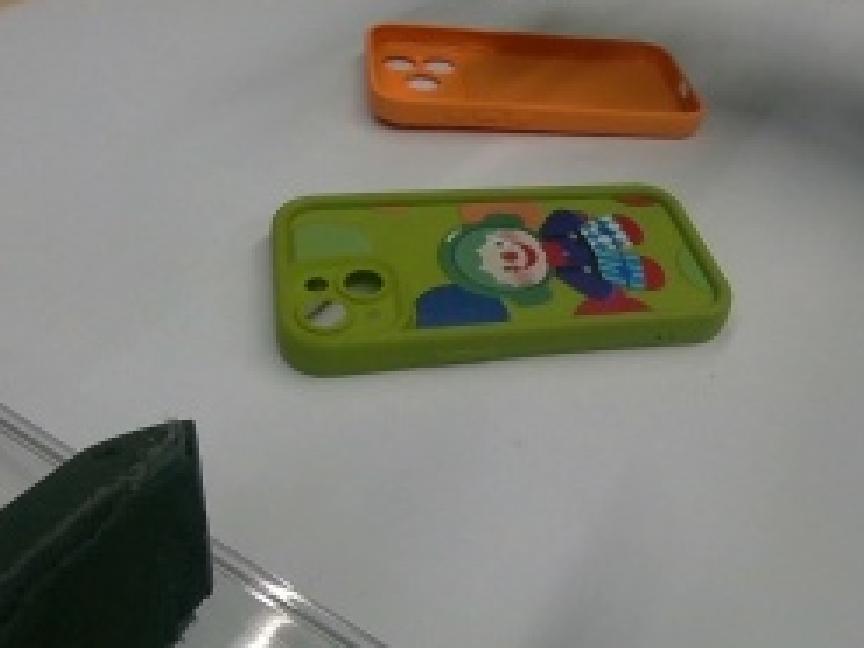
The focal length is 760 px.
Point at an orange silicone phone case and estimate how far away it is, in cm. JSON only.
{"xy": [452, 75], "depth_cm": 35.7}
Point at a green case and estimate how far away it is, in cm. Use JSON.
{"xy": [466, 274], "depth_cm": 25.2}
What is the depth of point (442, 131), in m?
0.329
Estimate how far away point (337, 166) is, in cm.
30.3
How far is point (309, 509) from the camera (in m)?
0.201
